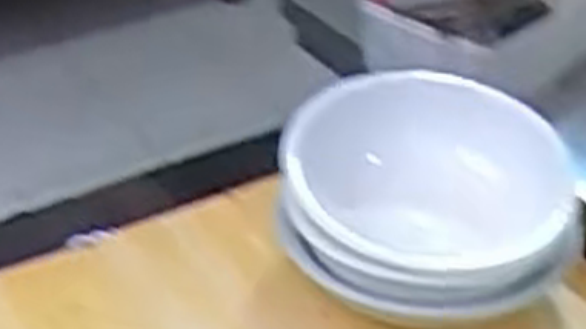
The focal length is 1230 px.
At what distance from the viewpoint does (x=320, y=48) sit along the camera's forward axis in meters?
1.339

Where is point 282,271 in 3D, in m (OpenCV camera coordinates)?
(-0.009, 0.088, 1.008)

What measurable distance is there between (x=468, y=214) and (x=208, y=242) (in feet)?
0.737

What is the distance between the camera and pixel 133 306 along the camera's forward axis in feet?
3.422

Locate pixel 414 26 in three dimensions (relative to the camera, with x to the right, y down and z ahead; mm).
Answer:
(112, -127, 1149)

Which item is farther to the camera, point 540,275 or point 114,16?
point 114,16

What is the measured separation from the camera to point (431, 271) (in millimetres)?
906

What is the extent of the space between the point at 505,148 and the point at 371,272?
17.7 cm

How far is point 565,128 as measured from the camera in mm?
1054

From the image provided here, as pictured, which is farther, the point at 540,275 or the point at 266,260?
the point at 266,260

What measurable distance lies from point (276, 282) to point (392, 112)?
16.7cm

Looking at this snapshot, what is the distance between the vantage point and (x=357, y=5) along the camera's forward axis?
3.948 feet

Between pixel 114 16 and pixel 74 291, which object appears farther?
pixel 114 16

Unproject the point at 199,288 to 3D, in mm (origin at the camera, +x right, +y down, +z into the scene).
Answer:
(-79, 105, 1033)

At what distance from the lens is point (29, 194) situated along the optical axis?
234.8cm

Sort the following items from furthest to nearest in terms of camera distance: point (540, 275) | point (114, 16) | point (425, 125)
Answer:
point (114, 16), point (425, 125), point (540, 275)

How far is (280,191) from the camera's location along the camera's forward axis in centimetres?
103.0

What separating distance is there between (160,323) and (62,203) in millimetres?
1272

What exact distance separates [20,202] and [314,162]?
1397 mm

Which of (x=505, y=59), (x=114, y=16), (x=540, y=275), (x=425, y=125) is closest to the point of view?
(x=540, y=275)

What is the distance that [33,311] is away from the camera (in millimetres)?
1059

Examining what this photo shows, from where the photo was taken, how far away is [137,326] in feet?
3.374

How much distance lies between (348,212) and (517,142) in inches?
6.02
